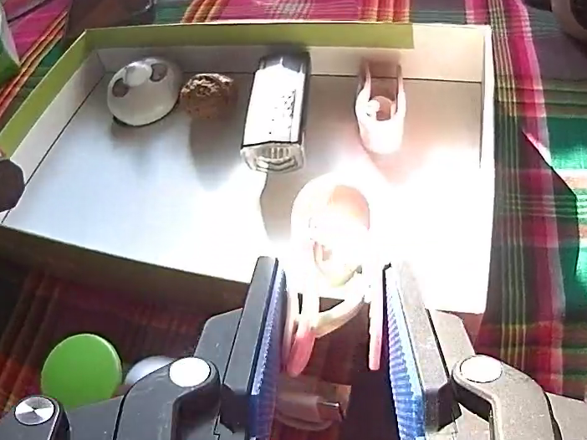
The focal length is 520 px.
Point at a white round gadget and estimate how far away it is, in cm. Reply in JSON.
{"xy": [143, 89], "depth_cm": 26.7}
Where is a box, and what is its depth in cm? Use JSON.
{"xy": [161, 210], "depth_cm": 23.0}
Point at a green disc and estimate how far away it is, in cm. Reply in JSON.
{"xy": [82, 369], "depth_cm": 14.9}
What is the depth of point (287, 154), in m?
0.22
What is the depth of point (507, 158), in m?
0.22
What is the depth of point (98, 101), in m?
0.29
